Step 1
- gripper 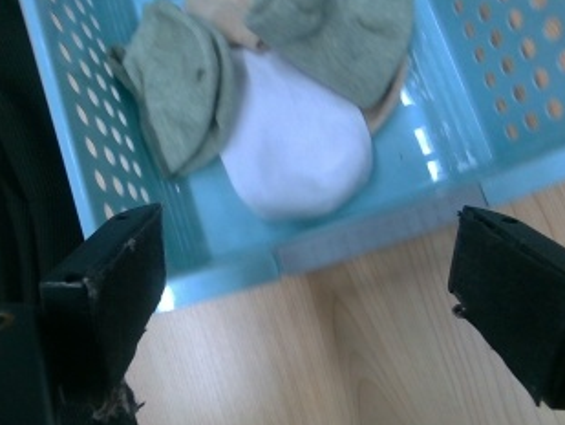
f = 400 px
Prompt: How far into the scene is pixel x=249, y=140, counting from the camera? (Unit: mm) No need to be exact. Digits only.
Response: 204

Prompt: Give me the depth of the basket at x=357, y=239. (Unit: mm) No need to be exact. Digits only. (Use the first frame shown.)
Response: 145

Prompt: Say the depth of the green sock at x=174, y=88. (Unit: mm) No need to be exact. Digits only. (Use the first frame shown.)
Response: 200

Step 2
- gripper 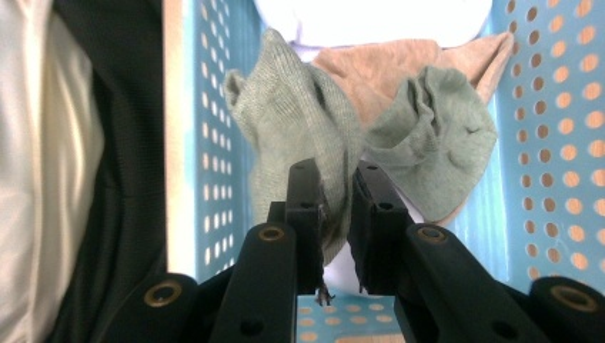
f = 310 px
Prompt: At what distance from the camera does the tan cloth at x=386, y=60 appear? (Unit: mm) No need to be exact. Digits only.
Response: 207

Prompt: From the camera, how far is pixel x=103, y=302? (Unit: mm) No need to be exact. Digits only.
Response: 238

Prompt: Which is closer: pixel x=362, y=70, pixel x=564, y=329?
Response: pixel x=564, y=329

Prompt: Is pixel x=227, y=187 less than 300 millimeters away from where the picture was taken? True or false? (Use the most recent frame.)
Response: true

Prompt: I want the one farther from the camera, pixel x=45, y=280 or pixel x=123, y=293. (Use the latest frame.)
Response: pixel x=123, y=293

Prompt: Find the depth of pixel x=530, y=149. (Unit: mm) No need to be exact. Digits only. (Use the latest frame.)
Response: 198

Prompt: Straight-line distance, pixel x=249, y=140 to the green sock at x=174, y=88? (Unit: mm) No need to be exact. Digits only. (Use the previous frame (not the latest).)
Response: 46

